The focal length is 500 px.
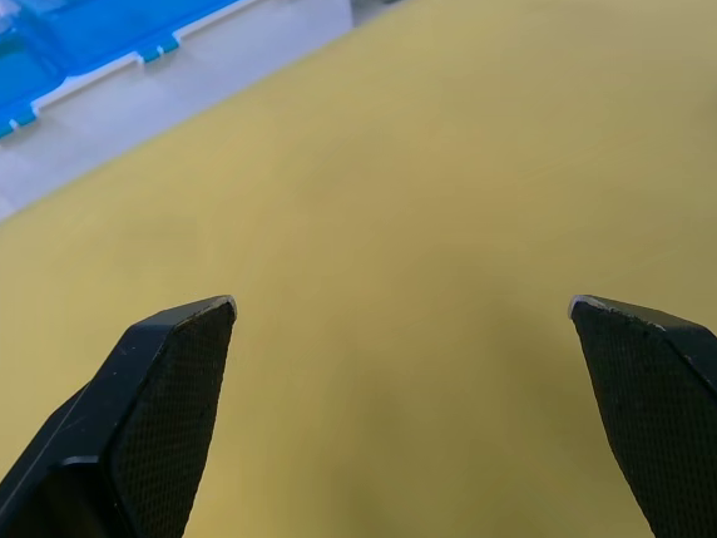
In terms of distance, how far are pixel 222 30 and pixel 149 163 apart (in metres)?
0.11

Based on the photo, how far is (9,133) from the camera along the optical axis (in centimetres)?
30.0

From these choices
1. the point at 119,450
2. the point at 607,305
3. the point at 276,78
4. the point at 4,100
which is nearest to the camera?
the point at 119,450

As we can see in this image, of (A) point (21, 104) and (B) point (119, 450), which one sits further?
(A) point (21, 104)

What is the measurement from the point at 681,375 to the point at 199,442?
0.238 ft

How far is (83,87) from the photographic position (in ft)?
1.03

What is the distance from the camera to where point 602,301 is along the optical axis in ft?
0.31

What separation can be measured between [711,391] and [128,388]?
74mm

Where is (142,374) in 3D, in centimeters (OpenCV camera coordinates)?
(-2.8, 1.4, 6.3)

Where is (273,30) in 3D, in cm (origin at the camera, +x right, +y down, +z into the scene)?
(-6.3, -17.8, 37.0)

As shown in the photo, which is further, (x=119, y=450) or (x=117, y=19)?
(x=117, y=19)

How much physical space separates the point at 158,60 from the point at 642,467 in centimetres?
35.6

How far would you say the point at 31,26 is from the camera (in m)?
0.32

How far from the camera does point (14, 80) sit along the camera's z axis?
298 mm

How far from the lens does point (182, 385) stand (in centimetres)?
7.2

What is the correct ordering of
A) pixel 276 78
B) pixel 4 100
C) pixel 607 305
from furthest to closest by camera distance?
1. pixel 276 78
2. pixel 4 100
3. pixel 607 305

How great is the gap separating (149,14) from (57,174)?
124mm

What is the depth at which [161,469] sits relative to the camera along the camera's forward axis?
0.07 m

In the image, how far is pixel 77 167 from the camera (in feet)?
1.08

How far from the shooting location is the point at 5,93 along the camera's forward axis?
0.970ft

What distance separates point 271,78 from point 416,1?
0.14 meters

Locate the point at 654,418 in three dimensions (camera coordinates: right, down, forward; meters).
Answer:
(0.044, 0.022, 0.073)

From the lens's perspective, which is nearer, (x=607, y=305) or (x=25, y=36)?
(x=607, y=305)
